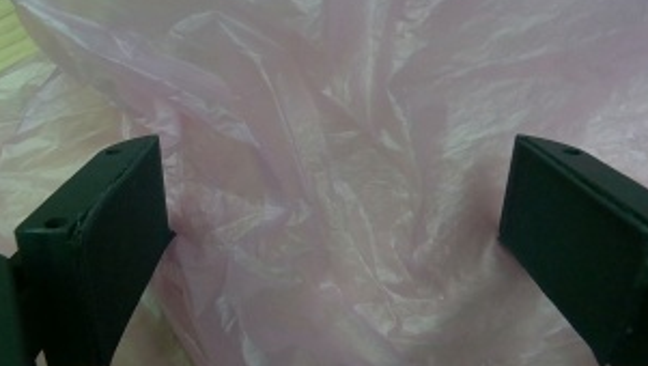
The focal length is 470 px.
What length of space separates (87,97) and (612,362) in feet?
0.364

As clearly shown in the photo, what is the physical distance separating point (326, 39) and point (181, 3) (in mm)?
41

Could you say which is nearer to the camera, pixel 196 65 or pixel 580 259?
pixel 580 259

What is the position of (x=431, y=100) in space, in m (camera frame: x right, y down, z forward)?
(0.024, -0.019, 0.108)

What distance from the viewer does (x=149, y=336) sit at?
3.30 inches

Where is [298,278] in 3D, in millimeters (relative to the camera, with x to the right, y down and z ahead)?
(-5, 18, 90)

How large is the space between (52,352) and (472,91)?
0.097 metres

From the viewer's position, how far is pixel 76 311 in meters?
0.066

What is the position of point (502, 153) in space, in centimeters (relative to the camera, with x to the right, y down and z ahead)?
(3.8, -0.6, 10.3)

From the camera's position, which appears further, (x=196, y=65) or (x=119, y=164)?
(x=196, y=65)

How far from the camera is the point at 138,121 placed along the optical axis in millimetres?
102

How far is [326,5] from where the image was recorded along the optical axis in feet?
0.396

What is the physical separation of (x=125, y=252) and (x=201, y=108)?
0.040 meters

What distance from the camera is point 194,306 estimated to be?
0.086 m

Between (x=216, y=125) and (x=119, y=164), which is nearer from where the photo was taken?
(x=119, y=164)

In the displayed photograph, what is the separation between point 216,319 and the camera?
85 millimetres

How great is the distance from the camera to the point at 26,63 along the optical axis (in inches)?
4.49

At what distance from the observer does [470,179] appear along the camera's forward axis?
0.327 feet

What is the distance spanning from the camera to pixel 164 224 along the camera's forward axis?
9.1cm

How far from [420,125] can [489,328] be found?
0.141 ft

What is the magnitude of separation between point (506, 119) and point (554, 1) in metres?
0.043
